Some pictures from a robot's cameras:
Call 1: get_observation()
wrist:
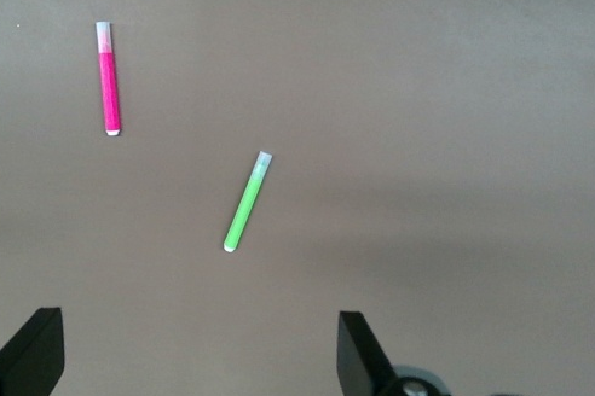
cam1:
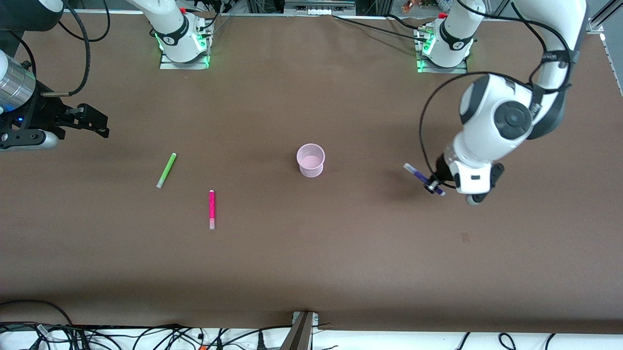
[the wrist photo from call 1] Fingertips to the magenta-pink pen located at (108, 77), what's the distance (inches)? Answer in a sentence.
From the fingertips, the distance to the magenta-pink pen located at (108, 77) comes to 17.3 inches.
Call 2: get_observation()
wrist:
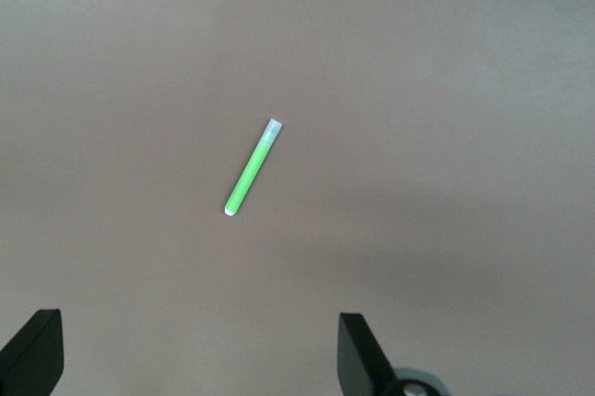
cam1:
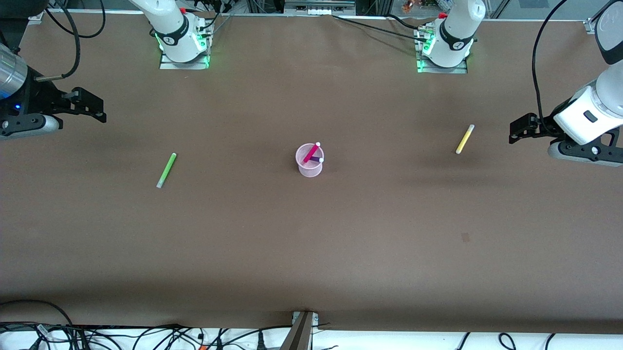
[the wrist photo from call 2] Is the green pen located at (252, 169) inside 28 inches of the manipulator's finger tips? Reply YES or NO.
YES
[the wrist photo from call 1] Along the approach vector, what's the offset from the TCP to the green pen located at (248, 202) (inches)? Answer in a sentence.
Measured along the approach axis, the fingertips are short of the green pen located at (248, 202) by 16.2 inches.
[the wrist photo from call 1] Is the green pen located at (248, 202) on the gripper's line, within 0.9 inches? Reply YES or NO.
NO
